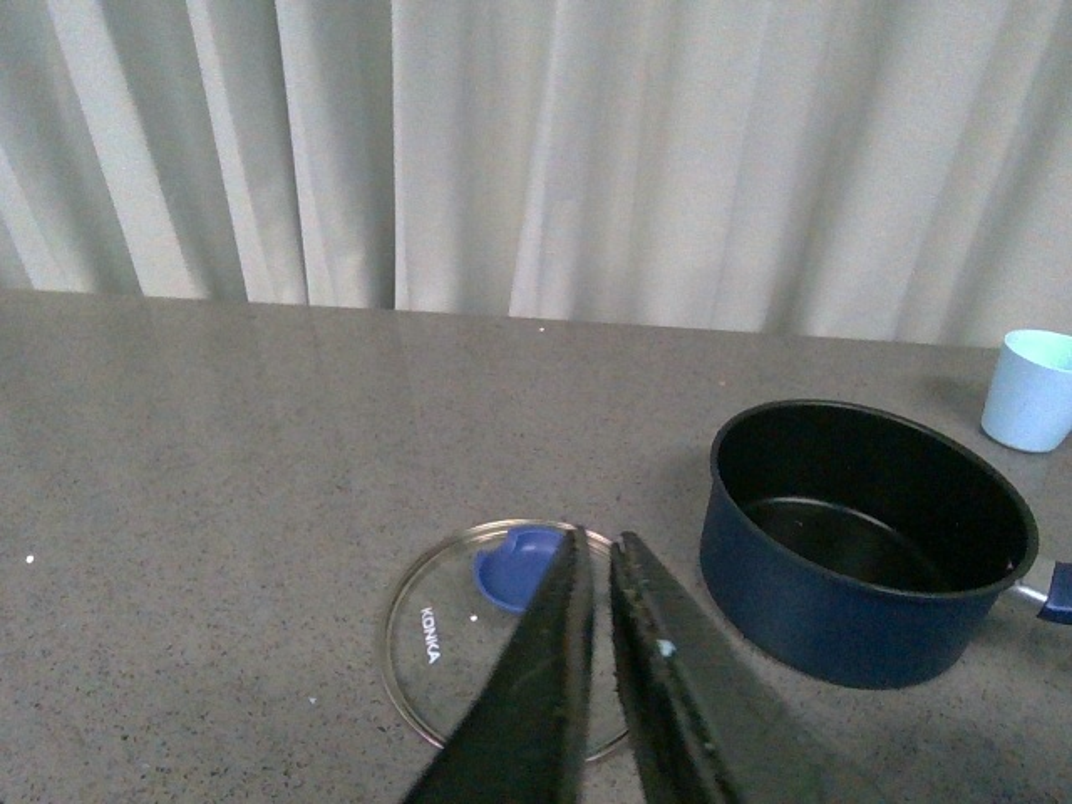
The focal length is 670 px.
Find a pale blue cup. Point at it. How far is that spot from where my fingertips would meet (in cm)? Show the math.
Where the fingertips would meet: at (592, 552), depth ≈ 10.2 cm
Pale blue cup: at (1029, 401), depth ≈ 52.8 cm
Forward = object depth − fingertip depth = 52.8 − 10.2 = 42.6 cm
Right of the fingertips ≈ 38.6 cm
Down from the fingertips ≈ -3.0 cm
Distance = √(forward² + right² + down²) = √(42.6² + 38.6² + (-3.0)²) = 57.6 cm
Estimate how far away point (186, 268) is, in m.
0.74
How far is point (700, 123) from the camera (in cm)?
61.4
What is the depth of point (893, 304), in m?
0.71
